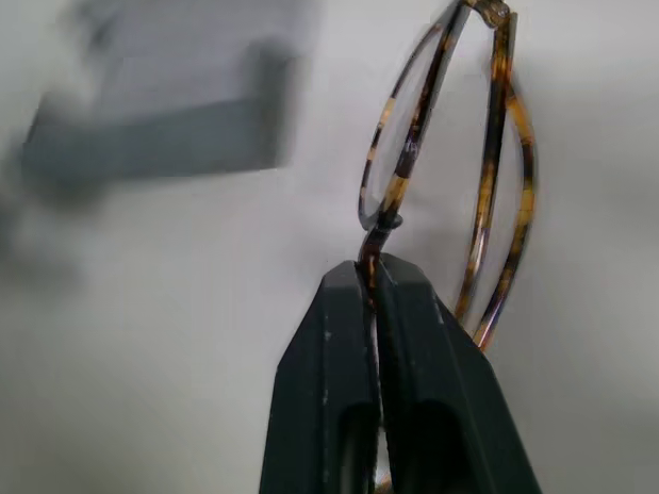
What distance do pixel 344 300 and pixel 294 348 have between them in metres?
0.012

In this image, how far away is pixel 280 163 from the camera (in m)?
0.188

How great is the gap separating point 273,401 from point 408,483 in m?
0.024

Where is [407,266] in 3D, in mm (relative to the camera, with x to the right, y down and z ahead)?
(16, 4, 87)

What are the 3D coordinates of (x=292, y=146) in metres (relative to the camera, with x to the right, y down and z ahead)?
(-0.017, -0.045, 0.189)

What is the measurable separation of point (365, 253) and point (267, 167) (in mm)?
109

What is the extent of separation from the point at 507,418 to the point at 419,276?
0.029m

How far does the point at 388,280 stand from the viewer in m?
0.080

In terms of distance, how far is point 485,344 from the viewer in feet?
0.365

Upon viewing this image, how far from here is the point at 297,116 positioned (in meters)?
0.194

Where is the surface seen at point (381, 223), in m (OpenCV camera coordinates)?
(0.012, -0.005, 0.094)

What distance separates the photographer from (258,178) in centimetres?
19.1

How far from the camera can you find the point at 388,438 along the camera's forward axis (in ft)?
0.216

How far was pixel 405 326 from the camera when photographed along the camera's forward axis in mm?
68

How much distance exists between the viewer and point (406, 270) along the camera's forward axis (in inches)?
3.32

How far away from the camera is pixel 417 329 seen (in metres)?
0.067
